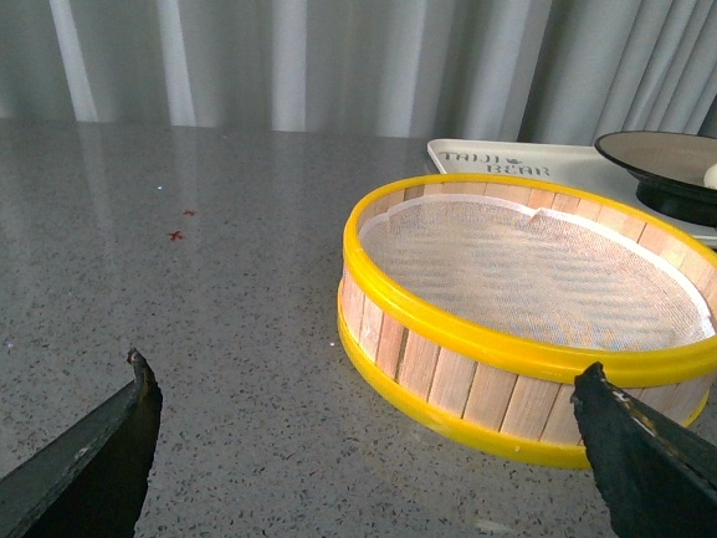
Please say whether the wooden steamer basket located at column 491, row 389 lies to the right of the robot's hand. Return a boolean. true
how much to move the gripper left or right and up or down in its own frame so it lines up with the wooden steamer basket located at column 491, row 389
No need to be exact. right by 68 millimetres, down by 80 millimetres
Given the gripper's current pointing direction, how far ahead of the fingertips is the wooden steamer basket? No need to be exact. 90 millimetres
